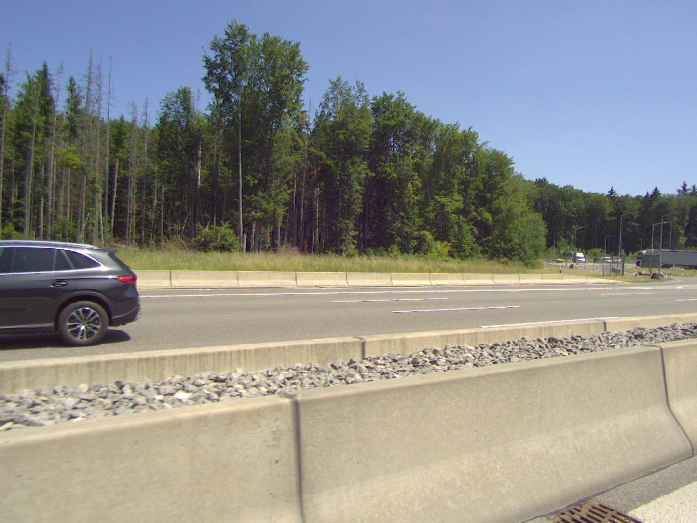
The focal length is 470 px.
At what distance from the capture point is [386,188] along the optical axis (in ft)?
245

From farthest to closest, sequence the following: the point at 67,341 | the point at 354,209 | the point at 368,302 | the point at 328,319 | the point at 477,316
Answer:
the point at 354,209 → the point at 368,302 → the point at 477,316 → the point at 328,319 → the point at 67,341

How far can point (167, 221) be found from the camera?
76.4 m

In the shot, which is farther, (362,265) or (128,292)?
(362,265)

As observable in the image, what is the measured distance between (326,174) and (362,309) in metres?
57.2

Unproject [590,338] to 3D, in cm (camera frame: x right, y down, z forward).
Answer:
(254, 78, 517)

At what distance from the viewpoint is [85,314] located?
7448mm

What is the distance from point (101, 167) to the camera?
2384 inches

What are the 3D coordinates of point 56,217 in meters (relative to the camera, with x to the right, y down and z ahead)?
(-39.11, -5.63, 61.16)

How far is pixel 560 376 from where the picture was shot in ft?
11.3

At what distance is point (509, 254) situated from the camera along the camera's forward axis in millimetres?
72969

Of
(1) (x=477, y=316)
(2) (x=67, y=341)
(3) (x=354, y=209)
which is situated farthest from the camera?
(3) (x=354, y=209)

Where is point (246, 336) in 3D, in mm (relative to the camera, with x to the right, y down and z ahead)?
(-1874, 1328, 8642)

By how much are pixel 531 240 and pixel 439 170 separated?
17684 mm

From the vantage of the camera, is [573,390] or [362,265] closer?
[573,390]

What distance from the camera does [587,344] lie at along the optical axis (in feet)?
15.6

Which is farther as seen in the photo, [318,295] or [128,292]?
[318,295]

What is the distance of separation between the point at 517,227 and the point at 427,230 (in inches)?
703

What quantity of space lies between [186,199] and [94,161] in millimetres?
13176

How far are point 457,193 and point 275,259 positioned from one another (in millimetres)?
50801

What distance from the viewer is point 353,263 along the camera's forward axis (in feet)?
114

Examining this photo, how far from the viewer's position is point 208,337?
27.8 feet

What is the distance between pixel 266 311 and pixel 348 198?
52027mm
